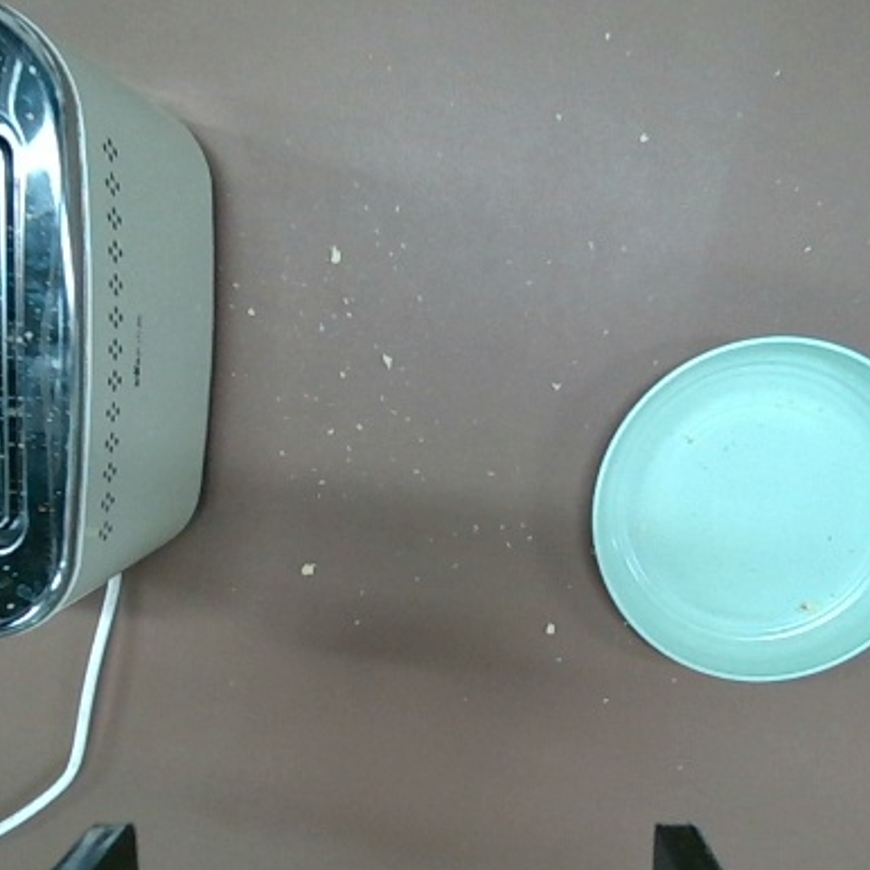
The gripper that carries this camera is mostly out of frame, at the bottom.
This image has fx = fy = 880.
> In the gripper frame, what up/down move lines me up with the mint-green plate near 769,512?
32 mm up.
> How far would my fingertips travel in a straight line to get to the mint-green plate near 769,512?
400 mm.
